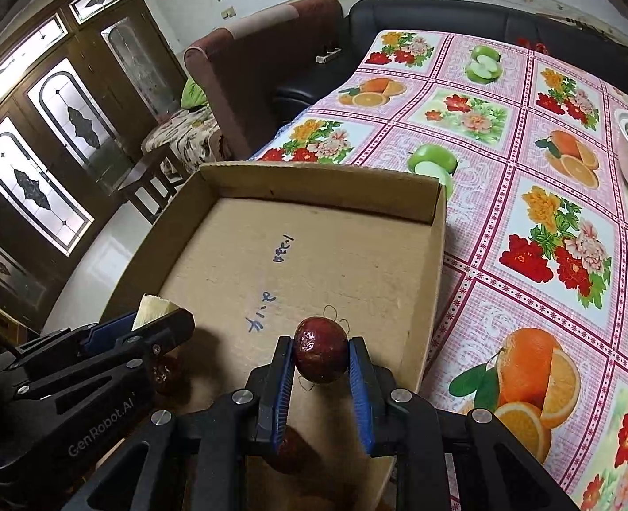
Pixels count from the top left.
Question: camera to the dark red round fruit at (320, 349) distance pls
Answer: 0.102 meters.

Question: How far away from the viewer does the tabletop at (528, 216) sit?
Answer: 0.152 meters.

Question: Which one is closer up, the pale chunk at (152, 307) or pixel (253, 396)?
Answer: Pixel (253, 396).

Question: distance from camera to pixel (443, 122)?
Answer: 0.230 meters.

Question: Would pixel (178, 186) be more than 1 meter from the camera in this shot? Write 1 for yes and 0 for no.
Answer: 1

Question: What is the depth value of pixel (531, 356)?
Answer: 0.107 meters.

